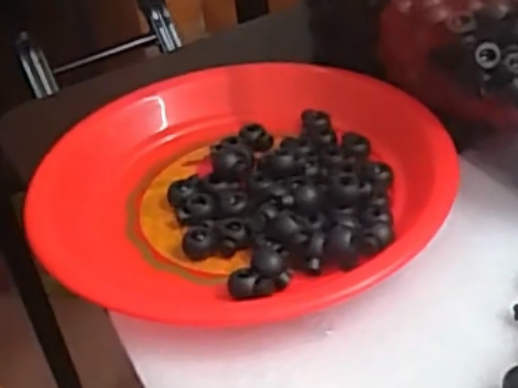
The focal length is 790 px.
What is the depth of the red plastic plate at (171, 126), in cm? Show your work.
Opposite edges: (23, 226), (459, 156)
Physical size ~ 24.6 cm
Size in pixels = sqrt((459 - 23)**2 + (226 - 156)**2) = 442 px
Distance = focal length * physical size / size in pixels = 790 * 24.6 / 442 = 44.0 cm
